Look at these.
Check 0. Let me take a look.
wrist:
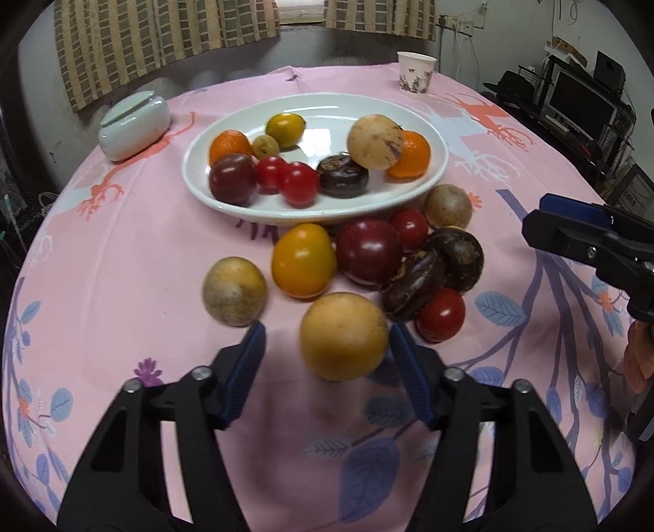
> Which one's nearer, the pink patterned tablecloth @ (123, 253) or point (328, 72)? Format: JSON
{"estimate": "pink patterned tablecloth @ (123, 253)"}
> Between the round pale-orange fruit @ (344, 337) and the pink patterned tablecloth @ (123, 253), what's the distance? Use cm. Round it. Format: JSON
{"estimate_cm": 20}
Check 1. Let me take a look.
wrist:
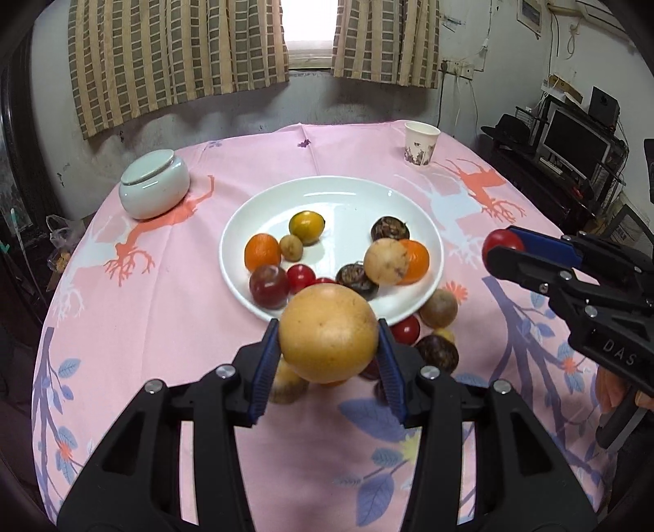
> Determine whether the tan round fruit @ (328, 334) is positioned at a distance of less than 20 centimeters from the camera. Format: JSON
{"estimate": true}
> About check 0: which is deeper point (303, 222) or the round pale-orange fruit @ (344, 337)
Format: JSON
{"estimate": "point (303, 222)"}
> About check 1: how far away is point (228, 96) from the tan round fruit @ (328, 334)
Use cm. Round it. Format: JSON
{"estimate_cm": 104}
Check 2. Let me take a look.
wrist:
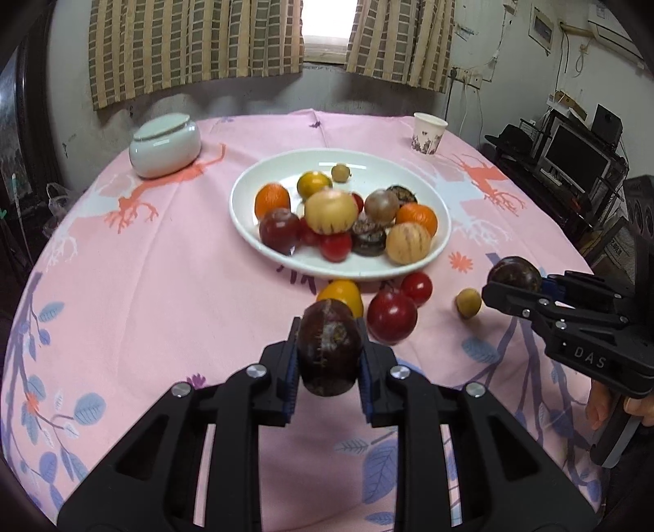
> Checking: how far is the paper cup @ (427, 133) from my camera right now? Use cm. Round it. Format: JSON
{"estimate_cm": 42}
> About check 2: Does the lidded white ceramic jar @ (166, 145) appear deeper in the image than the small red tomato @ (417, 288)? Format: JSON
{"estimate": true}
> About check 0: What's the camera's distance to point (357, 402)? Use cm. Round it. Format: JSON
{"estimate_cm": 12}
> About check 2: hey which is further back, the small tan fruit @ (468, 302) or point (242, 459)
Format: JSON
{"estimate": "small tan fruit @ (468, 302)"}
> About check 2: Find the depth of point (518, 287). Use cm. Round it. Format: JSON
{"estimate_cm": 13}
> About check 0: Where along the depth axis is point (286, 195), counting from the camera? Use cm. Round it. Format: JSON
{"estimate_cm": 17}
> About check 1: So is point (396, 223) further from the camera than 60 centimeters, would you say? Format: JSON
{"estimate": false}
